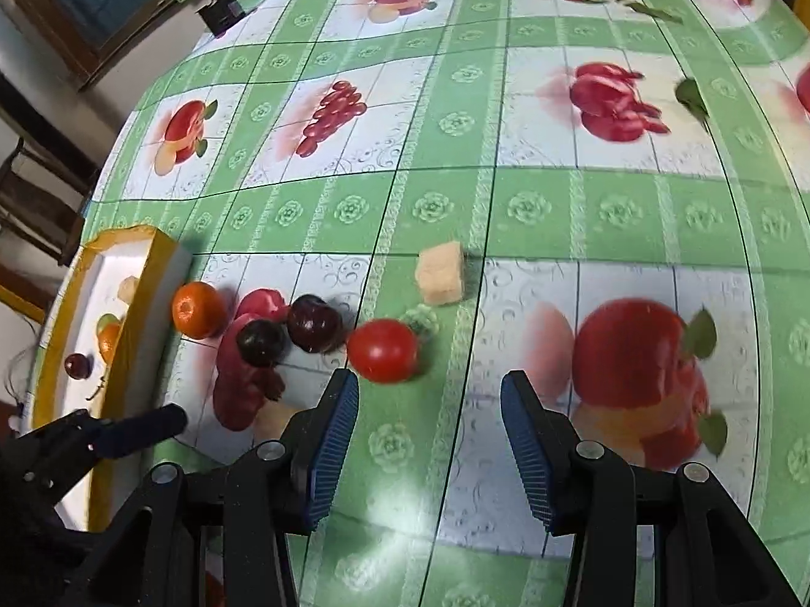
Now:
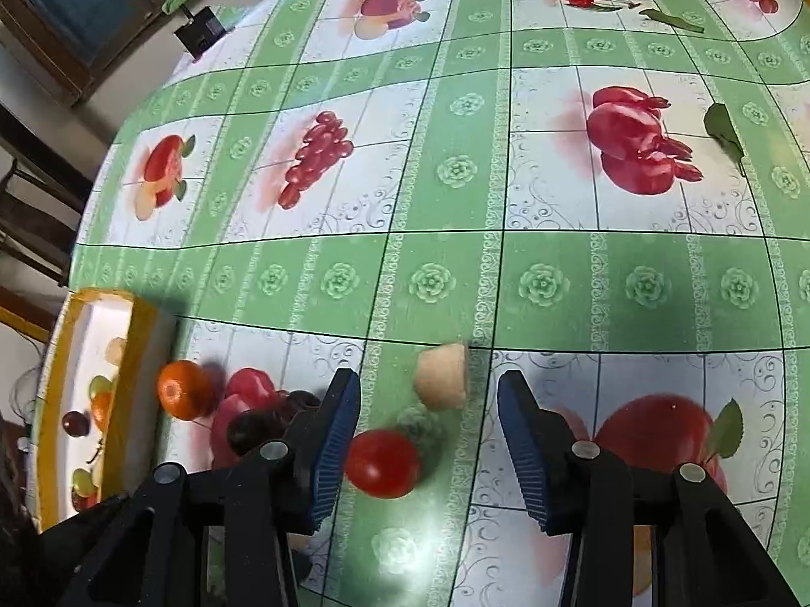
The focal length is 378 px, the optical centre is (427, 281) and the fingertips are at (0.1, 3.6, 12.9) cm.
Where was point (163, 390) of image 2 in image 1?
[178, 307]
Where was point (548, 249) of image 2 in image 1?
[533, 181]
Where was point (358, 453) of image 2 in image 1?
[363, 339]
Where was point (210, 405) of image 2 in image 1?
[220, 326]
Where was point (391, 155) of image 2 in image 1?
[400, 112]
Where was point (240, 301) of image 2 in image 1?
[257, 234]
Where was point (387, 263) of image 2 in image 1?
[394, 193]
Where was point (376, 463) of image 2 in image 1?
[380, 347]
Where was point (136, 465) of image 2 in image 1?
[140, 390]
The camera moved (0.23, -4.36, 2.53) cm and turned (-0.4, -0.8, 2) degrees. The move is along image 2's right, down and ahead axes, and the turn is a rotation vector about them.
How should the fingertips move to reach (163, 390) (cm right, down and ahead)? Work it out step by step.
In image 1: (178, 307)
Lens distortion: too large to triangulate
Depth ≈ 17.4 cm
Right of the camera ≈ -15.4 cm
Down from the camera ≈ 6.3 cm
Offset = (right, down, depth) - fingertips = (-15.4, 6.3, 17.4) - (0.1, 3.6, 12.9) = (-15.5, 2.7, 4.5) cm
Between the fingers? no
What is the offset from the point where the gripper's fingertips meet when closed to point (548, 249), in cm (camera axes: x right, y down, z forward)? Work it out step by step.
In image 1: (533, 181)
Lens distortion: too large to triangulate
Depth ≈ 17.0 cm
Right of the camera ≈ 5.7 cm
Down from the camera ≈ -1.5 cm
Offset = (right, down, depth) - fingertips = (5.7, -1.5, 17.0) - (0.1, 3.6, 12.9) = (5.6, -5.1, 4.1) cm
Between the fingers? no
